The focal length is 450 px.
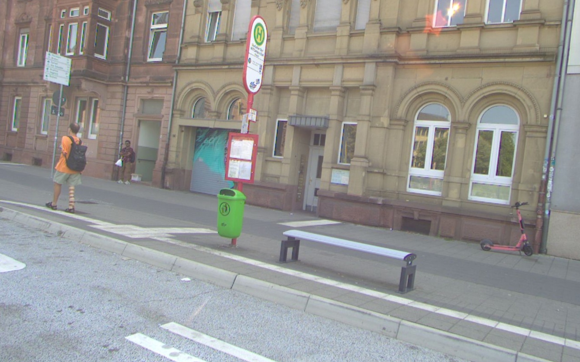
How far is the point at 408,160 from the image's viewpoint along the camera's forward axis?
43.8 feet

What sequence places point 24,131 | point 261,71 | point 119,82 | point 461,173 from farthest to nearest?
1. point 24,131
2. point 119,82
3. point 461,173
4. point 261,71

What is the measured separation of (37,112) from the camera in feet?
78.8

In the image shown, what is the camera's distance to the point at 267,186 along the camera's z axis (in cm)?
1514

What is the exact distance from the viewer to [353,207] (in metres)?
13.4

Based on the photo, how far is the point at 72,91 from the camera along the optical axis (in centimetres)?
2193

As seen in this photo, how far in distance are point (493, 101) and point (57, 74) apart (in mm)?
15236

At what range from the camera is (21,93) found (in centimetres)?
2497

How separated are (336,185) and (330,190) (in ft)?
0.81

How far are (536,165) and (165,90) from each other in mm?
13895

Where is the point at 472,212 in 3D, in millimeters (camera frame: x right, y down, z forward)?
(4828, 798, 11843)

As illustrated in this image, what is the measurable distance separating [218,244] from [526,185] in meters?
8.25

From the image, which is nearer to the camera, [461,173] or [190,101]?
[461,173]

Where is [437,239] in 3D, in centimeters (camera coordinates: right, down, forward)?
(391, 149, 1190)

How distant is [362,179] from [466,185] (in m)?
2.88

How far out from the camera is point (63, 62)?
17.4 m

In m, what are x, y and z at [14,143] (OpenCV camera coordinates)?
(-15.09, -1.98, 25.22)

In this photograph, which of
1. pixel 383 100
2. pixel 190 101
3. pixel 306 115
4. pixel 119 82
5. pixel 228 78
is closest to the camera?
pixel 383 100

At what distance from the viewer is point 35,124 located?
78.9 feet

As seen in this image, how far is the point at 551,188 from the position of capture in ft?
36.1

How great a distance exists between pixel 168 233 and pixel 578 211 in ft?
31.1

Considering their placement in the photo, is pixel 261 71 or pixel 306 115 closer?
pixel 261 71
